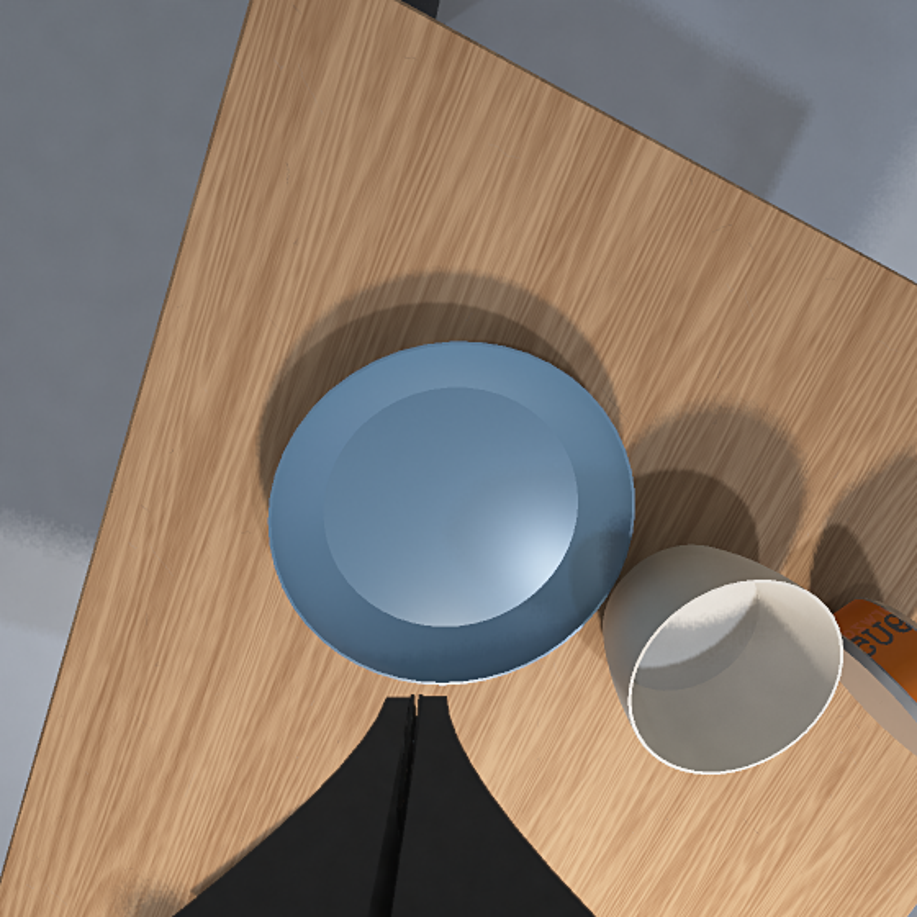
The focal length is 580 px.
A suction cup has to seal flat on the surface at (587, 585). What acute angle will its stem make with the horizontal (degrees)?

50°

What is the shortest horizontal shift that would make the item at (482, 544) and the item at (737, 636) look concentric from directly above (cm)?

15 centimeters

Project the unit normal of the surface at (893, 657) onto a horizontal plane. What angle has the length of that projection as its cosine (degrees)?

24°

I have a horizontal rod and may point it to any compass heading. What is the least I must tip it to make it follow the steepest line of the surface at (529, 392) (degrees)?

35°

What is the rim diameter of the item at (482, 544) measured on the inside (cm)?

17 centimeters

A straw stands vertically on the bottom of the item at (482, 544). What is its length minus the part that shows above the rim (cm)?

2 centimeters

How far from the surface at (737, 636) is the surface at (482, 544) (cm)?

17 centimeters

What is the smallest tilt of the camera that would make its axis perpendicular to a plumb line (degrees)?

72°

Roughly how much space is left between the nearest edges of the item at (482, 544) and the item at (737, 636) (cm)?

1 centimeter

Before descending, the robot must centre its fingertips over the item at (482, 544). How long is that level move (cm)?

4 centimeters

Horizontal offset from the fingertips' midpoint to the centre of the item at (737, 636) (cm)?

19 centimeters

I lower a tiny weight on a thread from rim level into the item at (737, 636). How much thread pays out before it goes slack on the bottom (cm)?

5 centimeters

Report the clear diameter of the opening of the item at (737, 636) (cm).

11 centimeters

